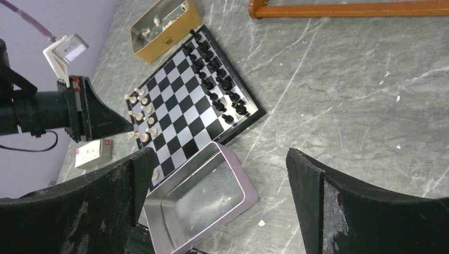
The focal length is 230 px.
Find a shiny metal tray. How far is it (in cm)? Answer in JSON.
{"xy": [206, 193], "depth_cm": 41.4}
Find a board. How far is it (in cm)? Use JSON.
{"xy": [190, 124], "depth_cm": 46.2}
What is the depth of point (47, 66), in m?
0.68
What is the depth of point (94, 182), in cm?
8.7
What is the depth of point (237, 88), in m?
0.43
